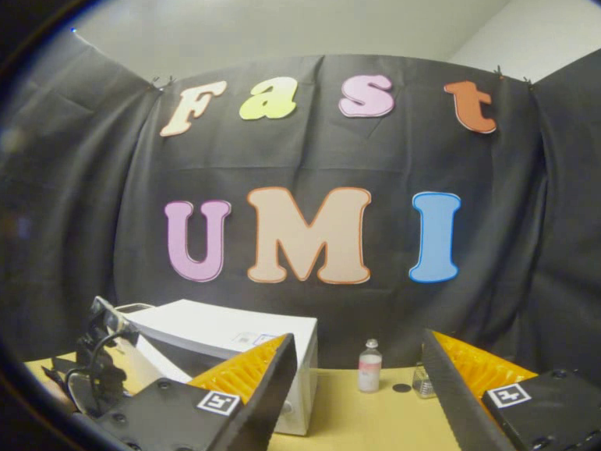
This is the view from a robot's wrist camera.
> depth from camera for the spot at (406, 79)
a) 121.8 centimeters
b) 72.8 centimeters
b
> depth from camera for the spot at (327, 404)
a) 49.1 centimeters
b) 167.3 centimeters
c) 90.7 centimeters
a
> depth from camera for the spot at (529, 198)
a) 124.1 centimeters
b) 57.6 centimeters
b
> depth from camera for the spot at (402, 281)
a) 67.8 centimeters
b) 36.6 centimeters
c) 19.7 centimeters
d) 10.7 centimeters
a
